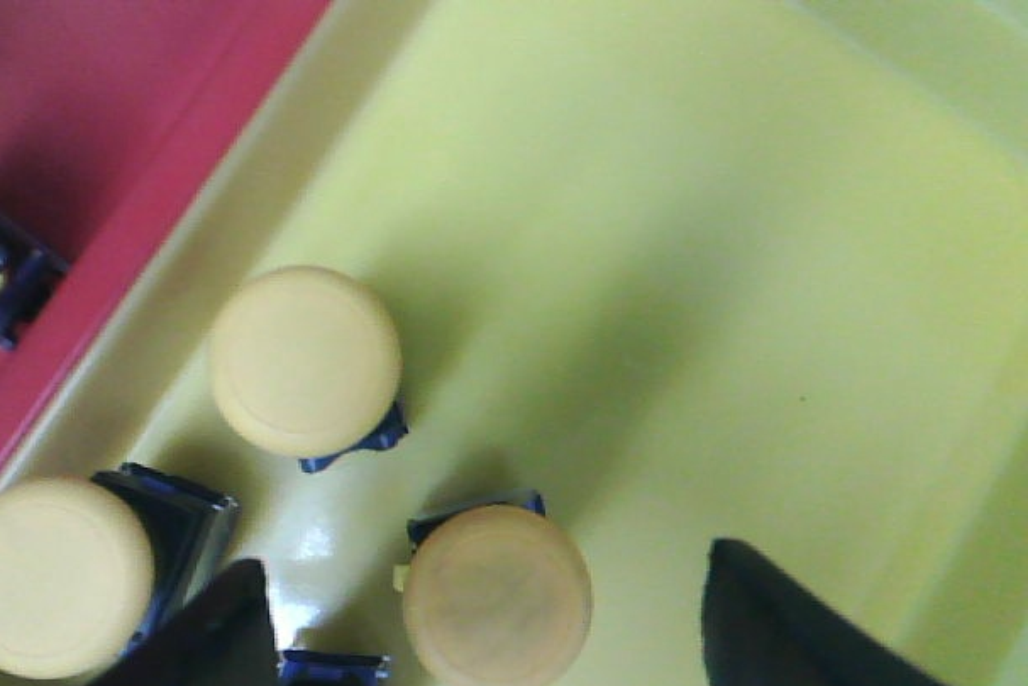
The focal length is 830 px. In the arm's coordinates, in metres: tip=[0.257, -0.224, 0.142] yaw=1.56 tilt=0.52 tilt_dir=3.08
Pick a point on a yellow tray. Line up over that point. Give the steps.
Yellow tray: pixel (698, 261)
Going straight down, the gripper lands at: (496, 594)
Error right in the picture ~ 0.065 m
Error up in the picture ~ 0.089 m
Picture right, in the arm's axes = (cos(yaw), sin(yaw)) = (cos(1.56), sin(1.56)) = (0.011, 1.000)
Picture up, in the arm's axes = (-sin(yaw), cos(yaw)) = (-1.000, 0.011)
Move = error right * picture right + error up * picture up = 0.065 * (0.011, 1.000) + 0.089 * (-1.000, 0.011) = (-0.088, 0.066) m
Goal = tip + move = (0.257, -0.224) + (-0.088, 0.066) = (0.169, -0.158) m
Distance to move = sqrt((-0.088)**2 + 0.066**2) = 0.110 m
Lined up to begin with (within 0.02 m)? 0.110 >= 0.02, so no
